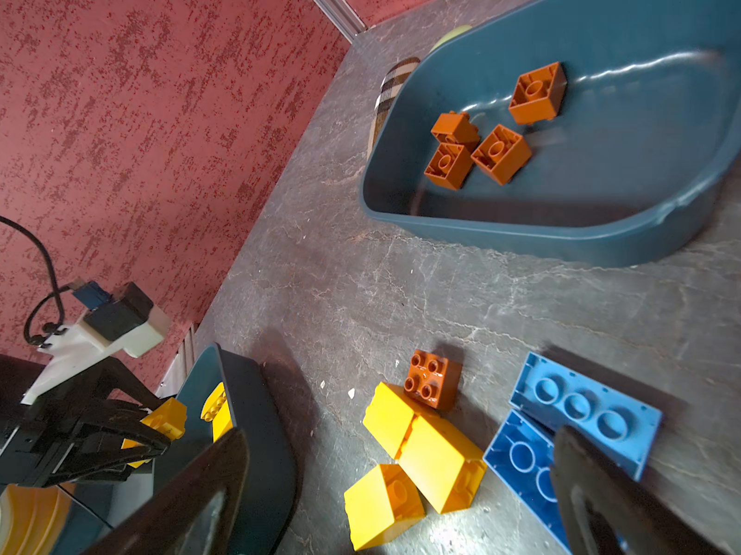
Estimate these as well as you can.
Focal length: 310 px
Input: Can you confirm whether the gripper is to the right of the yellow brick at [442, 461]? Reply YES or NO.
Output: NO.
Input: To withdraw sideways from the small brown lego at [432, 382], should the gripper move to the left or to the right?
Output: Left.
